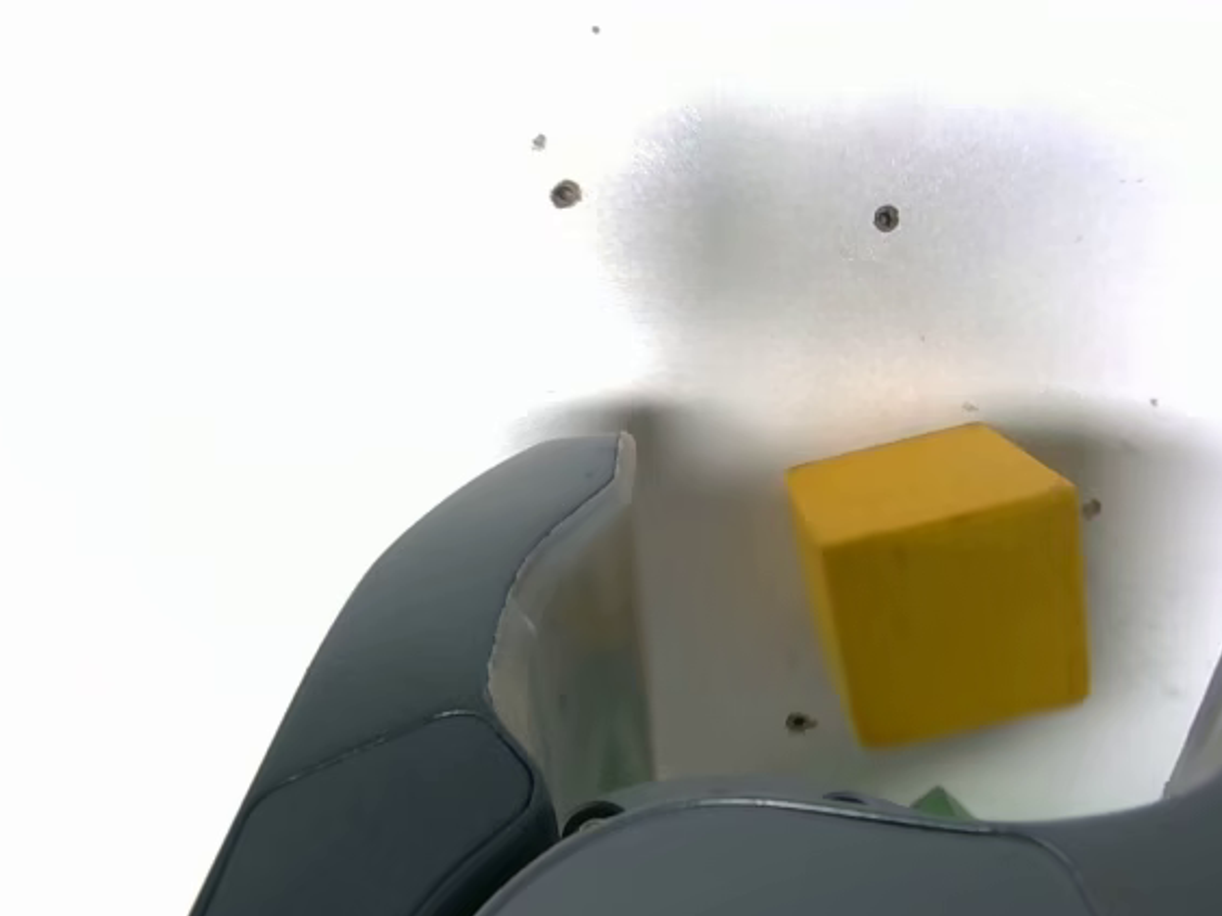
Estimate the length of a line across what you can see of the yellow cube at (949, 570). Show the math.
Physical size ≈ 5.3 cm
Endpoints: (917, 438), (987, 725)
Size in pixels = √((987 - 917)² + (725 - 438)²) = 295 px
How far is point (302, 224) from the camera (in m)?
0.153
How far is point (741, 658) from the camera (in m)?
0.184
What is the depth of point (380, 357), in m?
0.162
